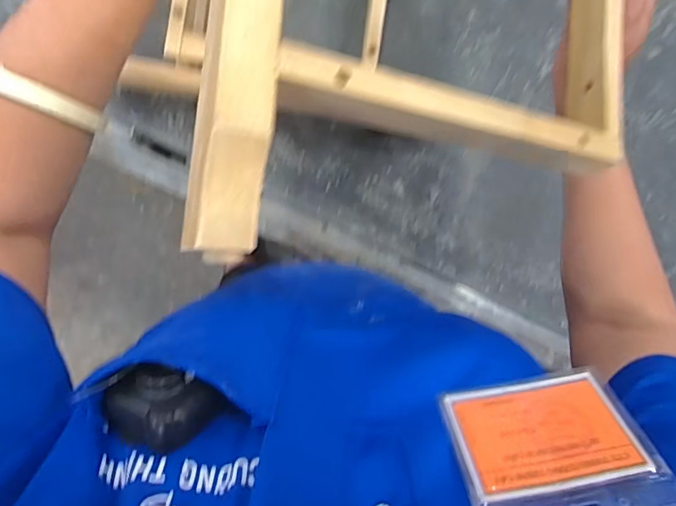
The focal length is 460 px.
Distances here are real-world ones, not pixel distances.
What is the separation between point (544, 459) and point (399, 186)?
55.1 cm

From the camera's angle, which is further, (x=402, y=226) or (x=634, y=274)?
(x=402, y=226)

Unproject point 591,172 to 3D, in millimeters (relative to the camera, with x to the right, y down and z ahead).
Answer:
(238, -76, 426)

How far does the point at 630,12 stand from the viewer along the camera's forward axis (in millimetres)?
368

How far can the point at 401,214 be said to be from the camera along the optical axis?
0.751 metres

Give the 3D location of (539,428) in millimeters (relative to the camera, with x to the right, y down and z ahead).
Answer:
(112, 98, 257)

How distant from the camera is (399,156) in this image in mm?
747

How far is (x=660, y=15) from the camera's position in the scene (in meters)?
0.764

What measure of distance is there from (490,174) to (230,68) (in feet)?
1.898

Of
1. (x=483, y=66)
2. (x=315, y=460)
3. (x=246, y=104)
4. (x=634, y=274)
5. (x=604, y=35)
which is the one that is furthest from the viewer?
(x=483, y=66)

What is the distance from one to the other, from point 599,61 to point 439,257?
42.6 cm

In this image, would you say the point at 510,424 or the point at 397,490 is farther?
the point at 510,424

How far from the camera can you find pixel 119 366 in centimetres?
22.4

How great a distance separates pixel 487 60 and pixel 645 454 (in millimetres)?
665

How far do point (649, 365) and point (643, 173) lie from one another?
21.99 inches

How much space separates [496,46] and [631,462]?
0.691 meters

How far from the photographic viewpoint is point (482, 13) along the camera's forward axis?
74.9 cm

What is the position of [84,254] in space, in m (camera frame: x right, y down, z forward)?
(-0.770, 0.004, 1.442)

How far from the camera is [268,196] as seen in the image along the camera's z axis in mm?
738

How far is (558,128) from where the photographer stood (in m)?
0.327

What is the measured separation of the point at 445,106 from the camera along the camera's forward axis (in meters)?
0.293

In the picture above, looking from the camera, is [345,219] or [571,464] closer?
[571,464]

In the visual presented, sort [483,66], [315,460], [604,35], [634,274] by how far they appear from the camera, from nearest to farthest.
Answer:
1. [315,460]
2. [604,35]
3. [634,274]
4. [483,66]
